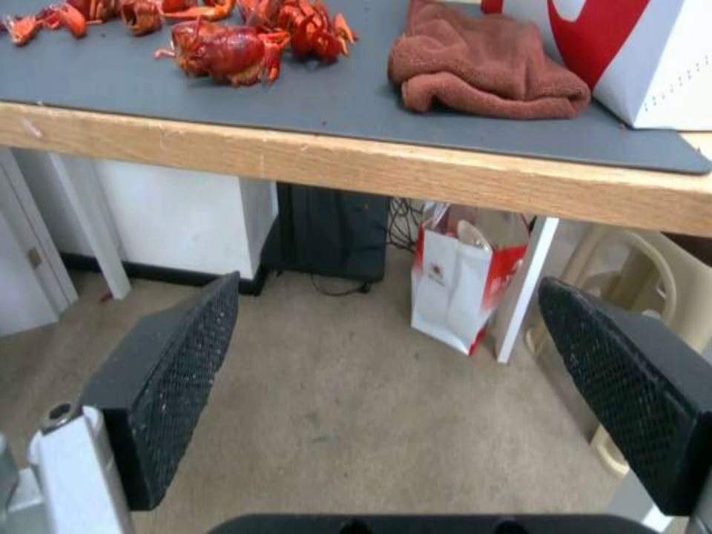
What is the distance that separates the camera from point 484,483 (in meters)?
0.914

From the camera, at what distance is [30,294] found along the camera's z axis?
110.0 cm

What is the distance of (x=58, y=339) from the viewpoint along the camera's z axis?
1142mm

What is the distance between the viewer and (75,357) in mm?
1099

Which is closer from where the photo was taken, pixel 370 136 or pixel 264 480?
pixel 370 136

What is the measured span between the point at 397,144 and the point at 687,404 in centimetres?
17.9

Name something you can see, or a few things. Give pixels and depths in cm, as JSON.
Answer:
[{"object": "small red-and-white bag", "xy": [457, 285], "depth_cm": 108.0}, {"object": "towel", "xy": [486, 62], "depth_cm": 26.4}, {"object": "white table leg", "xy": [522, 285], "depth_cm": 101.7}]

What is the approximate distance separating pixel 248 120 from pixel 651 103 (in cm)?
27.2

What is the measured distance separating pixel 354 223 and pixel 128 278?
83.2 centimetres

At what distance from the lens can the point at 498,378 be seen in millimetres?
1102

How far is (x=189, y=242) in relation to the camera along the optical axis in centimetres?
121.1

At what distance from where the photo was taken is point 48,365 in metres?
1.082

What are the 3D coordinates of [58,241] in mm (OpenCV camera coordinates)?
(-1032, -79, 1247)

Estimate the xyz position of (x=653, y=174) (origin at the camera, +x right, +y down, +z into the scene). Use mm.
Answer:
(179, -44, 218)

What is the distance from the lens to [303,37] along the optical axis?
300 millimetres

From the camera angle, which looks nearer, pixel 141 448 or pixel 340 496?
pixel 141 448

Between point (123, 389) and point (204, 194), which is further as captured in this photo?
point (204, 194)

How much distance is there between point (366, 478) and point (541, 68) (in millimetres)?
834
